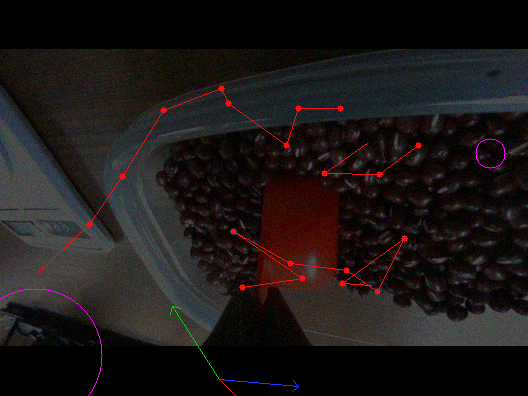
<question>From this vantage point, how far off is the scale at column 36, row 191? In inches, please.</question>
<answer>9.2</answer>
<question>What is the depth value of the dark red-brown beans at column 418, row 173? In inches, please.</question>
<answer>3.4</answer>
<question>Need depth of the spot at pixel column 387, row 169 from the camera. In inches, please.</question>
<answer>3.6</answer>
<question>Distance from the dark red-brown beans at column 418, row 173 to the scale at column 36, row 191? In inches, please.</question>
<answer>11.2</answer>
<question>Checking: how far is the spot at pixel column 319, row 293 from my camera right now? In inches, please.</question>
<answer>8.4</answer>
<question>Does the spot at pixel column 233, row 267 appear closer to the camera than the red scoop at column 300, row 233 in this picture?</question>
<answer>No.</answer>
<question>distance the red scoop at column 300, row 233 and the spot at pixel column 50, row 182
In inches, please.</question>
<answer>8.9</answer>
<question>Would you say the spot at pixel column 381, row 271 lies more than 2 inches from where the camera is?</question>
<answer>Yes.</answer>
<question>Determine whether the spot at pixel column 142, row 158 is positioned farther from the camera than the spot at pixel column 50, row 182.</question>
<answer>No.</answer>
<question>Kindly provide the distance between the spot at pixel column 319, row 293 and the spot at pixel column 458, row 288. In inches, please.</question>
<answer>4.7</answer>
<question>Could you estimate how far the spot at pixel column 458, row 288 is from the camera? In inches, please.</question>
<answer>4.2</answer>
